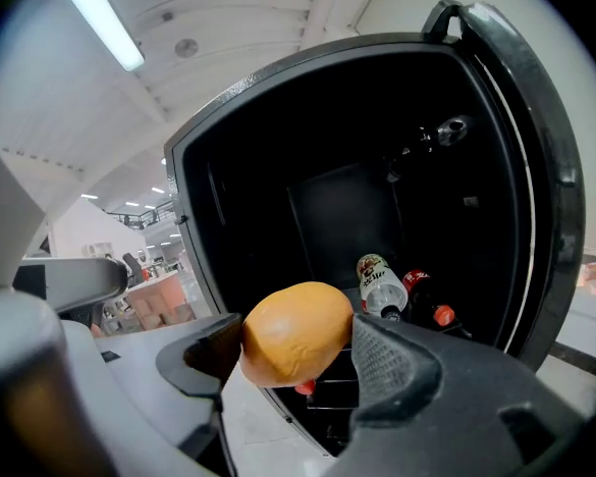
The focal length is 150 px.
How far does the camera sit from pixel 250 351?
0.307 feet

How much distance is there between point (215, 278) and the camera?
0.161 metres

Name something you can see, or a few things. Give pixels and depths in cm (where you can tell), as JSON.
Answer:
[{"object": "open fridge", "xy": [322, 212], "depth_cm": 41.6}, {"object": "orange-yellow bun", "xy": [293, 332], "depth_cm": 9.3}, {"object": "clear bottle", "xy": [378, 285]}]

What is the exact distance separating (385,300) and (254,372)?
232mm

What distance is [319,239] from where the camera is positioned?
435 mm

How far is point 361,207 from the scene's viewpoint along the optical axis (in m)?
0.385

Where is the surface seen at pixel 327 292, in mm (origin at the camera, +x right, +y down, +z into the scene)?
(22, 40, 111)

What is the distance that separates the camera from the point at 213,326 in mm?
76

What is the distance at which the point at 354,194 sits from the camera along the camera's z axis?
1.254ft

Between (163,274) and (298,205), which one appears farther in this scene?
(163,274)

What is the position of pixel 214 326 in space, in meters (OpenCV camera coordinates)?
(-0.049, 0.052, 0.077)

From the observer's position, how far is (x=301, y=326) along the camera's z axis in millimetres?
95

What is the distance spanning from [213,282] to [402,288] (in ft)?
0.946

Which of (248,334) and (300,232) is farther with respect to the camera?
(300,232)

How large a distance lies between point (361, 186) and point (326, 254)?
0.209 meters

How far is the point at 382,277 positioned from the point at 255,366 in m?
0.250

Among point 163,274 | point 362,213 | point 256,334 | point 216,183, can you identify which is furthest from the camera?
point 163,274

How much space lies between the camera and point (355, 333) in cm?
10.1
